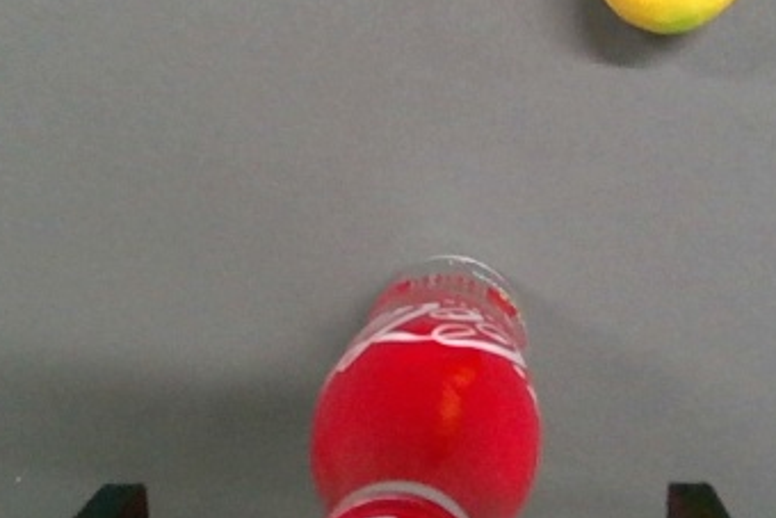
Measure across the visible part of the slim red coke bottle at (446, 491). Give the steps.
Physical span ≈ 4.1 cm
Edges: (317, 478), (523, 500)
Span in pixels = √((523 - 317)² + (500 - 478)²) = 207 px
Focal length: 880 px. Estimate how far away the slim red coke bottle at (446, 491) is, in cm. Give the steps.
Distance = focal length × physical span / span in pixels = 880 × 4.1 / 207 = 17.4 cm
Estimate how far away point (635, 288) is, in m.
0.31
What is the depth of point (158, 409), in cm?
31.3
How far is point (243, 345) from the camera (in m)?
0.31
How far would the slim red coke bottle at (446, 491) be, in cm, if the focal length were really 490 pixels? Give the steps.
Distance = focal length × physical span / span in pixels = 490 × 4.1 / 207 = 9.7 cm
